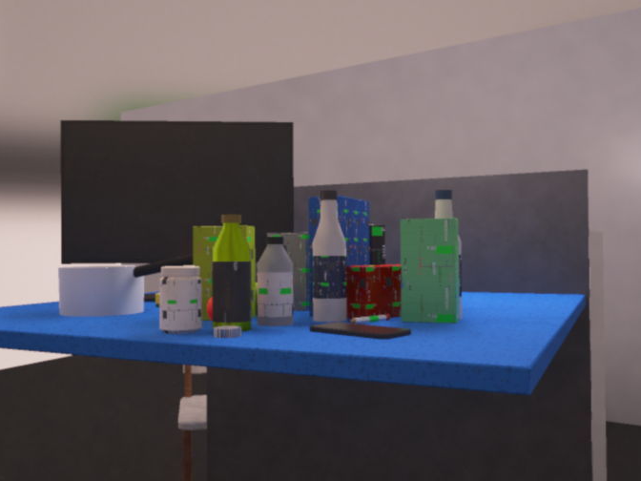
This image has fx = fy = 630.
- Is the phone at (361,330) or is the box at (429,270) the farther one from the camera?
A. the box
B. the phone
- A
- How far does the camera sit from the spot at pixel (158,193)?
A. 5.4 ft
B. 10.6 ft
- A
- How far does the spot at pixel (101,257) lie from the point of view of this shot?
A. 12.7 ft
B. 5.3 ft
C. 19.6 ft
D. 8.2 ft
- B
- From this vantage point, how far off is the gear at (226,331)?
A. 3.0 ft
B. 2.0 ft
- A
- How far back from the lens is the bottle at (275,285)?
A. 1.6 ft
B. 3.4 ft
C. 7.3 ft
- B
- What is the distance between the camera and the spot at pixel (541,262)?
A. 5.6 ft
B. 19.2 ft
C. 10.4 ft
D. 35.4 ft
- A
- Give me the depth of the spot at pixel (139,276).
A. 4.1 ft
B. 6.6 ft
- A
